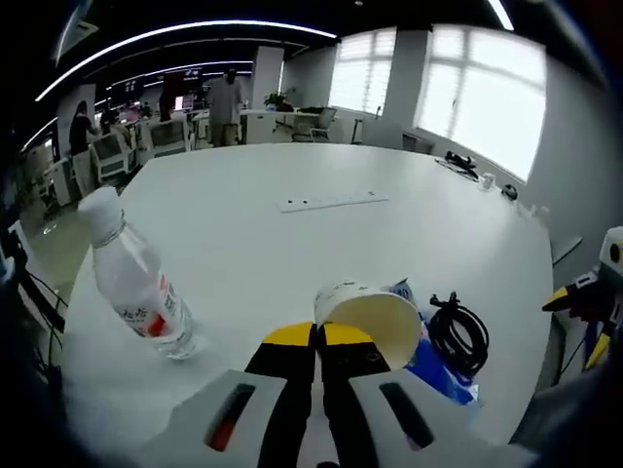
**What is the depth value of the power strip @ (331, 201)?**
About 46.4 cm from the camera.

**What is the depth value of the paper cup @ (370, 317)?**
About 10.6 cm from the camera.

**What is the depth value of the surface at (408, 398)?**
About 4.5 cm from the camera.

